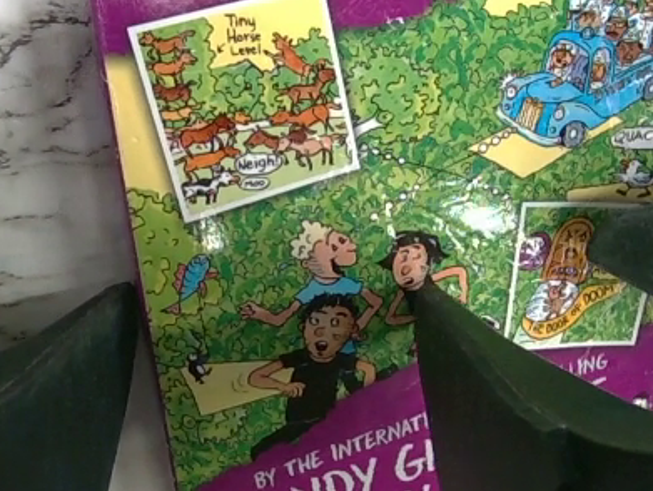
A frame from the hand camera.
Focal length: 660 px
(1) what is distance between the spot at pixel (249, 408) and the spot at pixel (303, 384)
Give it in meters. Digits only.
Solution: 0.013
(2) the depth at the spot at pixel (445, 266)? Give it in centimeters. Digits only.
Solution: 14.7
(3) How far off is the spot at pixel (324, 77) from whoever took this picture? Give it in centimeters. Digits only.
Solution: 12.6
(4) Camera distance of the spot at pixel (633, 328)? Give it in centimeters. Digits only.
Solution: 16.9
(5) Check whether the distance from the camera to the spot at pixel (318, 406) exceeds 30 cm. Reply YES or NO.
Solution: NO
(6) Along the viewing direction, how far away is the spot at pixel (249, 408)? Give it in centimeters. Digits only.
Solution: 14.2
